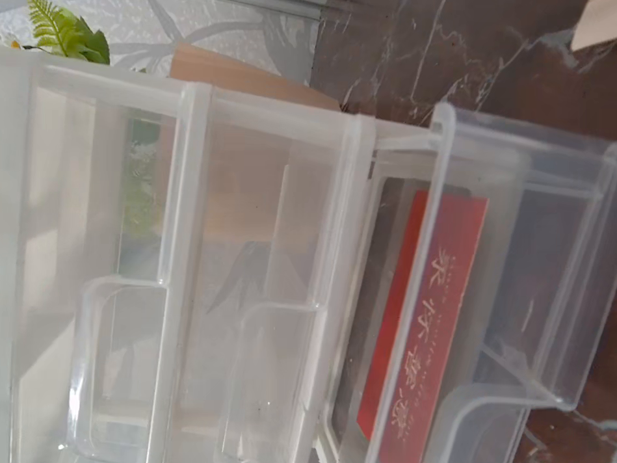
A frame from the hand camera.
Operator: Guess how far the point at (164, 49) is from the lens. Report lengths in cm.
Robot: Approximately 73.6 centimetres.
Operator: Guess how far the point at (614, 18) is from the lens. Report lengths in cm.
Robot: Approximately 17.0 centimetres.
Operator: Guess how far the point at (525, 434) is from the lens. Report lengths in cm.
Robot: Approximately 17.2 centimetres.
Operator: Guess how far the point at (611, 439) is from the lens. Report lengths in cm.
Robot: Approximately 14.1 centimetres.
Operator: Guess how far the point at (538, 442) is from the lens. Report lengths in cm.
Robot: Approximately 16.6 centimetres.
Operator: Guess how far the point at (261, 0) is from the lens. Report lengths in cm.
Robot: Approximately 75.1 centimetres.
